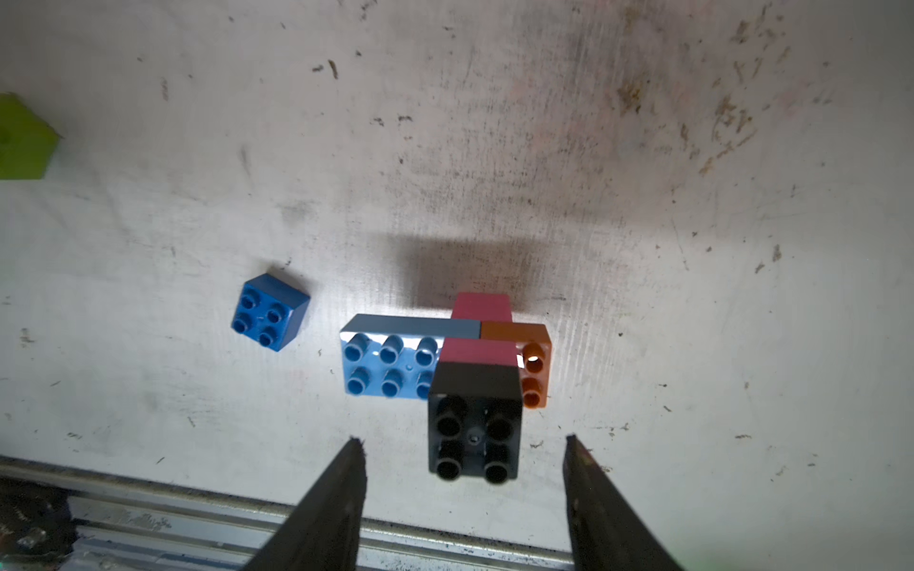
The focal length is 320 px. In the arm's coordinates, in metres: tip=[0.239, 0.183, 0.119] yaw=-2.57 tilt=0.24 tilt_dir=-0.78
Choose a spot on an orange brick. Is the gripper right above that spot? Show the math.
Orange brick: at (528, 336)
Going straight down, the gripper lands at: (468, 436)
Offset right in the image: about 0.025 m
Offset up in the image: about 0.016 m
Image right, in the arm's axes = (cos(yaw), sin(yaw)) = (cos(-2.57), sin(-2.57)) = (-0.841, -0.541)
Image up, in the arm's axes = (-sin(yaw), cos(yaw)) = (0.541, -0.841)
Move = offset right * image right + offset up * image up = 0.025 * (-0.841, -0.541) + 0.016 * (0.541, -0.841) = (-0.012, -0.027) m
New position = tip + move = (0.239, 0.183) + (-0.012, -0.027) = (0.227, 0.156) m
Length of the move = sqrt((-0.012)^2 + (-0.027)^2) = 0.030 m
Lined up (within 0.02 m)? 0.030 >= 0.02, so no
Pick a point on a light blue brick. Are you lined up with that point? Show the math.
Light blue brick: at (392, 348)
Going straight down, the gripper lands at: (468, 436)
Offset right in the image: about -0.035 m
Offset up in the image: about 0.012 m
Image right, in the arm's axes = (cos(yaw), sin(yaw)) = (cos(-2.57), sin(-2.57)) = (-0.841, -0.541)
Image up, in the arm's axes = (-sin(yaw), cos(yaw)) = (0.541, -0.841)
Move = offset right * image right + offset up * image up = -0.035 * (-0.841, -0.541) + 0.012 * (0.541, -0.841) = (0.036, 0.009) m
New position = tip + move = (0.239, 0.183) + (0.036, 0.009) = (0.275, 0.192) m
Length of the move = sqrt(0.036^2 + 0.009^2) = 0.037 m
Lined up (within 0.02 m)? 0.037 >= 0.02, so no
